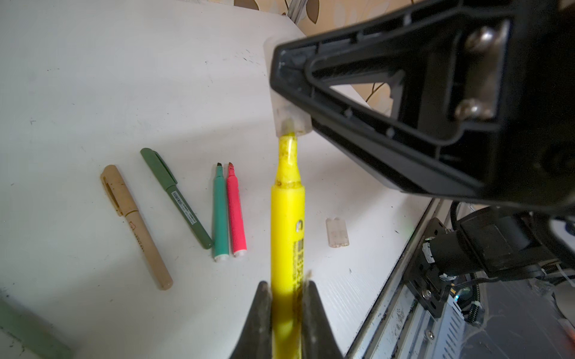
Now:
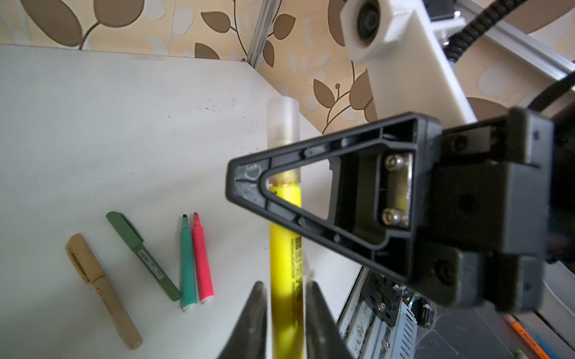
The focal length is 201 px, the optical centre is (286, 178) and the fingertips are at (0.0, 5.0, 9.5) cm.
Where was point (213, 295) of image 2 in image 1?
[246, 249]
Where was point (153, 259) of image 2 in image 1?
[186, 202]
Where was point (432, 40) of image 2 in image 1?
out of view
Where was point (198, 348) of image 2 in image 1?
[229, 300]
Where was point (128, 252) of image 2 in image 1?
[161, 191]
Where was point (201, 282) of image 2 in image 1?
[233, 234]
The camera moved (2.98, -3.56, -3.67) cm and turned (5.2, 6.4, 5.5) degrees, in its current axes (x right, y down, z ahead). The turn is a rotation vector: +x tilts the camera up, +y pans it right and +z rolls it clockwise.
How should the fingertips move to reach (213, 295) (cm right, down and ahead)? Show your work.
Match in image 1: (246, 249)
Lens distortion: small, but non-square pixels can throw off triangulation
Depth by eye ≈ 25.1 cm
Right of the camera ≈ -9.1 cm
Down from the camera ≈ 13.7 cm
From the fingertips = (right, down, depth) - fingertips = (-9.1, 13.7, 25.1) - (0.0, 5.0, 9.5) = (-9.1, 8.7, 15.6) cm
Is that point where the fingertips would close? no
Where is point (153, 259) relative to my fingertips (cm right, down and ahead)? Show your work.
Match in image 1: (186, 202)
Lens distortion: small, but non-square pixels can throw off triangulation
Depth by eye ≈ 24.7 cm
Right of the camera ≈ -16.4 cm
Down from the camera ≈ 9.3 cm
From the fingertips = (right, down, depth) - fingertips = (-16.4, 9.3, 24.7) - (0.0, 5.0, 9.5) = (-16.4, 4.3, 15.2) cm
Is that point where the fingertips would close? no
